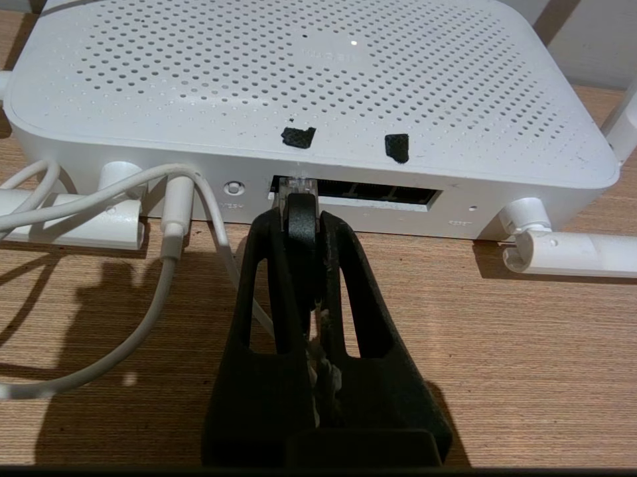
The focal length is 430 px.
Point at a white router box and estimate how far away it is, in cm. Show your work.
Pixel: (157, 81)
Edge pixels: (8, 119), (592, 119)
Apparent size = 592 - 8 = 584 px
True size ≈ 19.9 cm
Distance = focal length × true size / apparent size = 430 × 19.9 / 584 = 14.7 cm
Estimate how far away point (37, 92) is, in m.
0.126
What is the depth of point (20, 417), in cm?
11.1
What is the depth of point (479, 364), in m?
0.141
